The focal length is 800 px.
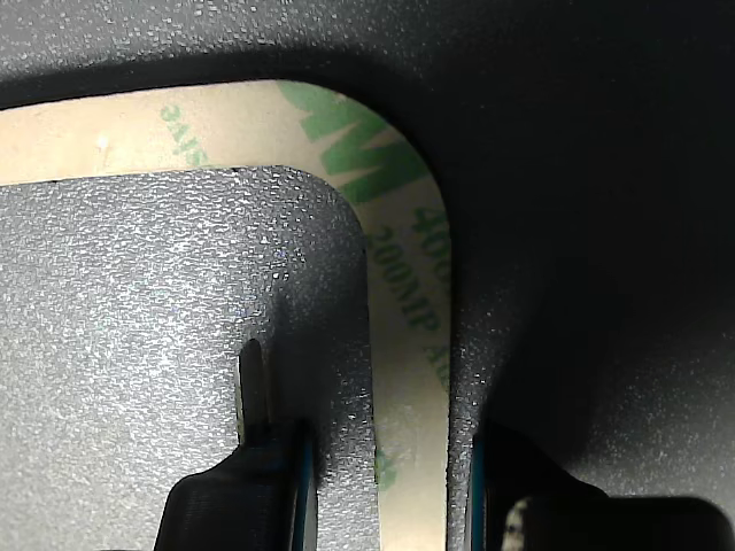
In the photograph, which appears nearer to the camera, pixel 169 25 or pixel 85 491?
pixel 169 25

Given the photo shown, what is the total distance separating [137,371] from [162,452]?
0.66 inches

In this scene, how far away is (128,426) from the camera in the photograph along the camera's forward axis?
12.8 cm

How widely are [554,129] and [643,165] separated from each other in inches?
0.55

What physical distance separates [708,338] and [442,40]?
6.2cm

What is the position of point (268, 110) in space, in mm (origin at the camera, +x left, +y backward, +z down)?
(14, -97, -23)

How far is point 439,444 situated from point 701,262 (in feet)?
0.161

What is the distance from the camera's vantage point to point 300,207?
108 millimetres

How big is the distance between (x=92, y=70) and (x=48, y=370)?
5.3 cm

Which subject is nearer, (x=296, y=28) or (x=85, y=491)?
(x=296, y=28)

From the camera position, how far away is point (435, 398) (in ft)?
0.384

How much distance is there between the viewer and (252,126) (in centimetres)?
9.8

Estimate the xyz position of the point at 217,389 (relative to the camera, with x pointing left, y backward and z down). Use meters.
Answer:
(0.026, -0.123, 0.015)

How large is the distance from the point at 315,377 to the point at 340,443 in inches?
0.54

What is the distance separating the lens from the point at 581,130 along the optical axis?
10.1cm

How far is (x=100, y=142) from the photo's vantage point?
0.327 ft

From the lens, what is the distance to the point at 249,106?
9.7cm

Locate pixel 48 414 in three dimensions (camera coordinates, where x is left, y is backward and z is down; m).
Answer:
(0.059, -0.128, 0.022)

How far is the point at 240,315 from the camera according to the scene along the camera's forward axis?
0.116 meters

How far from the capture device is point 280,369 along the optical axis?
0.120 metres

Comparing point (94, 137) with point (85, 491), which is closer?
point (94, 137)
